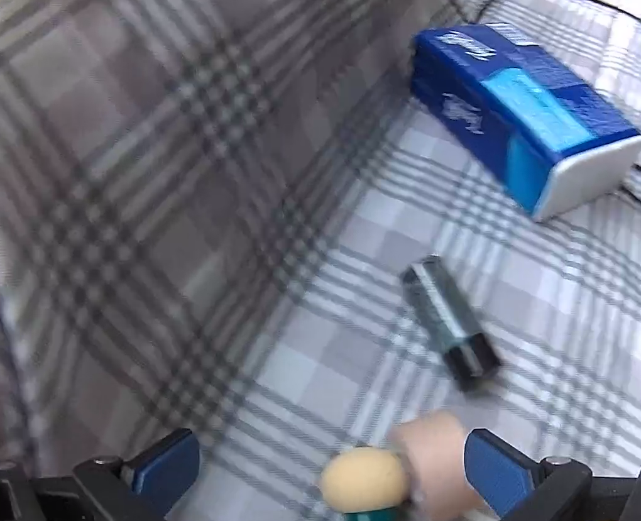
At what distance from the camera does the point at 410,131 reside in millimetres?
330

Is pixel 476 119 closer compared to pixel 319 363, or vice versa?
pixel 319 363

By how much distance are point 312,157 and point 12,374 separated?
19.3 cm

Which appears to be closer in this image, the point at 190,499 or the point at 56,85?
the point at 56,85

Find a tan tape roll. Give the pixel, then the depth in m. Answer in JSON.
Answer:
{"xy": [433, 472], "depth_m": 0.162}

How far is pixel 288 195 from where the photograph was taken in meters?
0.254

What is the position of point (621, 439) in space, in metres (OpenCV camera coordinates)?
(0.160, 0.090, 0.199)

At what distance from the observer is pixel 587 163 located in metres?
0.240

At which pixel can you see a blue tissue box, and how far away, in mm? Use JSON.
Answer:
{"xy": [523, 117], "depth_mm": 253}

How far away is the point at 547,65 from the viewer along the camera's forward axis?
0.934ft

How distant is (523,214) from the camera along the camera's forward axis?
0.284 m

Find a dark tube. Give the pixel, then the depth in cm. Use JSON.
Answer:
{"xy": [451, 324], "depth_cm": 21.8}

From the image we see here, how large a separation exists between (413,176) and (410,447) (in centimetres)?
18.7

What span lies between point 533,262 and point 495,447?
18.0 cm

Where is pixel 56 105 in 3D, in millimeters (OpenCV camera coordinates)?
(-92, -57, 141)

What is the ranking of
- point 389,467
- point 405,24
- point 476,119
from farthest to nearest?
point 405,24, point 476,119, point 389,467

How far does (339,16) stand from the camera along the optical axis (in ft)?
0.827

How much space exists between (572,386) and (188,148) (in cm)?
22.1

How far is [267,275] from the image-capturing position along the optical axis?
0.805 feet

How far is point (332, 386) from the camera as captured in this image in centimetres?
22.6
